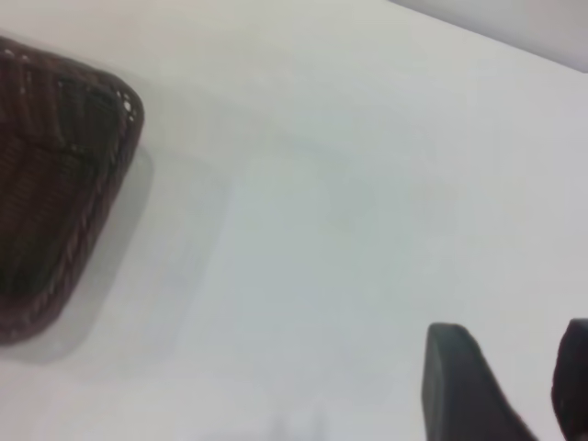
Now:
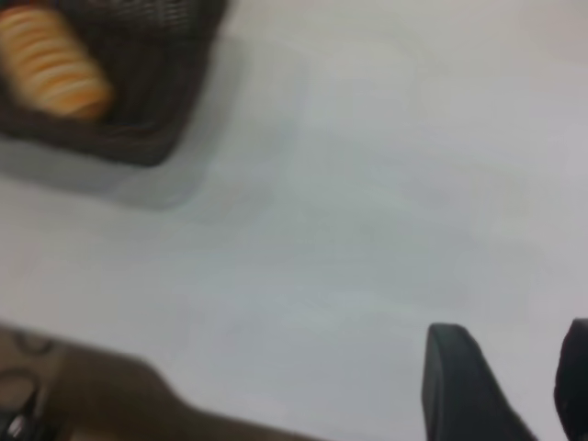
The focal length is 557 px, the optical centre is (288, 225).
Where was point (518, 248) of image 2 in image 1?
[422, 421]
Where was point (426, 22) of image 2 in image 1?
[356, 145]
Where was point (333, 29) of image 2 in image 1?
[259, 143]
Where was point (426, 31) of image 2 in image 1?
[355, 156]
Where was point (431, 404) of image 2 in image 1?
on the gripper
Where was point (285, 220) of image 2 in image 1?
[186, 380]
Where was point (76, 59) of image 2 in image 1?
out of view
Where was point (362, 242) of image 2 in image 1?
[267, 409]
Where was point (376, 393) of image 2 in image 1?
out of view
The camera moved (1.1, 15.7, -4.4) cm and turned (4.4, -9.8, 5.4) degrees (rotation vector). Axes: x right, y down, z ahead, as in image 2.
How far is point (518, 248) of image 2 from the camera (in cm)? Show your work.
In image 1: (422, 421)
Lens distortion: small
Corrected for the turn = (422, 421) rotated by (-4.4, 9.8, -5.4) degrees = (556, 465)
Parallax in y = 465 - 248 = 217 px
Pixels from centre = 465 - 225 = 240 px
Depth = (focal length * move down - pixels from centre * move ahead) / parallax = (557 * 15.7 - 240 * (-4.4)) / 217 = (8744.9 - (-1056)) / 217 = 9800.9 / 217 = 45.2 cm
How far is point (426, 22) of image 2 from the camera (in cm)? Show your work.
In image 1: (356, 145)
Lens distortion: small
Corrected for the turn = (356, 145) rotated by (-4.4, 9.8, -5.4) degrees = (448, 175)
Parallax in y = 175 - 22 = 153 px
Pixels from centre = 175 - 225 = -50 px
Depth = (focal length * move down - pixels from centre * move ahead) / parallax = (557 * 15.7 - (-50) * (-4.4)) / 153 = (8744.9 - 220) / 153 = 8524.9 / 153 = 55.7 cm
